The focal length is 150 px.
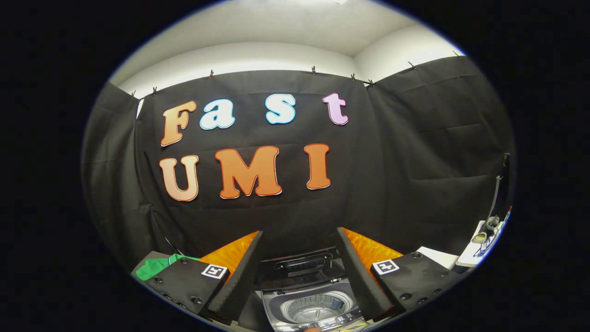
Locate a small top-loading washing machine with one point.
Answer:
(307, 307)

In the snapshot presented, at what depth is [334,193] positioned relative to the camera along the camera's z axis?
1.00 meters

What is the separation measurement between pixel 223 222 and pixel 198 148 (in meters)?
0.56

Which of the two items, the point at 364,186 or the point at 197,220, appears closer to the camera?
the point at 197,220

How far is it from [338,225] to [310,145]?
67.5 centimetres

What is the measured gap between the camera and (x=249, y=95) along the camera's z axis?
0.87 m

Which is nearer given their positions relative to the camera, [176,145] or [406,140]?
[176,145]

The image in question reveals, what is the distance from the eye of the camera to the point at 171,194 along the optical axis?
0.75 m

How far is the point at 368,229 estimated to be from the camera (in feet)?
3.44

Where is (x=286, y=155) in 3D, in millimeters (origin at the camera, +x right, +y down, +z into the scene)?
(-72, -118, 922)

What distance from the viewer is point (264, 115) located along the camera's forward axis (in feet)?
2.93

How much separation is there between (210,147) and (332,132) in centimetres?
81.5

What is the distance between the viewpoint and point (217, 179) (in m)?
0.82

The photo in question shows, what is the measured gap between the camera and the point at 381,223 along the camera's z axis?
1.06 meters

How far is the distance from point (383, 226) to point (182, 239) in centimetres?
162.6

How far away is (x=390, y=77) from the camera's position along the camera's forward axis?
34.08 inches

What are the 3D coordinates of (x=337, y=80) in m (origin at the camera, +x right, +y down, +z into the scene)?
(0.334, -0.896, 1.035)
